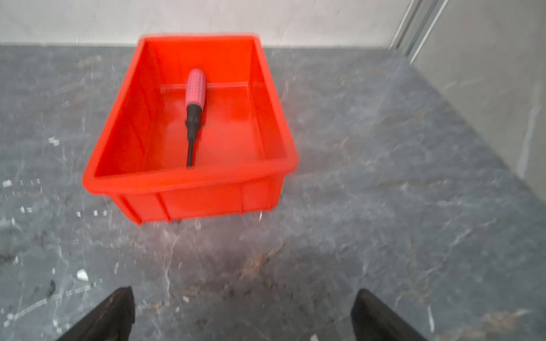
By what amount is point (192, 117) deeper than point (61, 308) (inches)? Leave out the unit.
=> 3.7
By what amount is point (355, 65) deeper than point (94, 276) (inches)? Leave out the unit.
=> 8.7
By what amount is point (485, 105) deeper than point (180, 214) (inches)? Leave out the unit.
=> 7.0
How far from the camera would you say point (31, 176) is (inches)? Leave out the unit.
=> 7.2
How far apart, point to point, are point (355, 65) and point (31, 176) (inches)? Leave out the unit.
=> 16.6
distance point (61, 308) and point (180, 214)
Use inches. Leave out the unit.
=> 3.5
